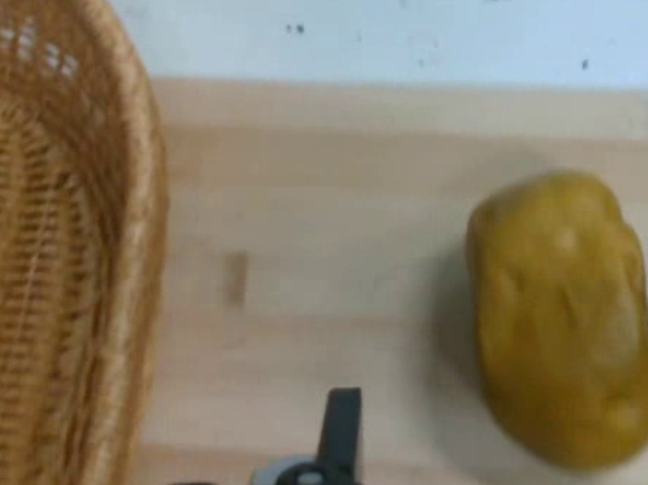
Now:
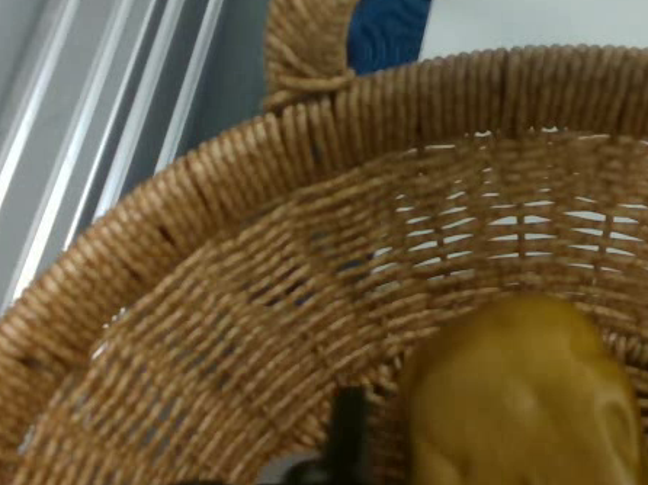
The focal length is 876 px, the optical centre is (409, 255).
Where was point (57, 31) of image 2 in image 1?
out of view
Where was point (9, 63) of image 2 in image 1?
out of view
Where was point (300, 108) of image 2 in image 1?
out of view
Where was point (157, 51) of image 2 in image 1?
out of view
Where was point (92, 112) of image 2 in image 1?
out of view
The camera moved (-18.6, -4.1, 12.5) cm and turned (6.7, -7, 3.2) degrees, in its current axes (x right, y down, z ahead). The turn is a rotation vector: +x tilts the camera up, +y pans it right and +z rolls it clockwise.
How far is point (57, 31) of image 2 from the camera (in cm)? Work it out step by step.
In image 1: out of view, so can't triangulate
Estimated depth ≈ 41.7 cm
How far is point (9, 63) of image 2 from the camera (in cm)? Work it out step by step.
In image 1: out of view, so can't triangulate
Estimated depth ≈ 41.1 cm
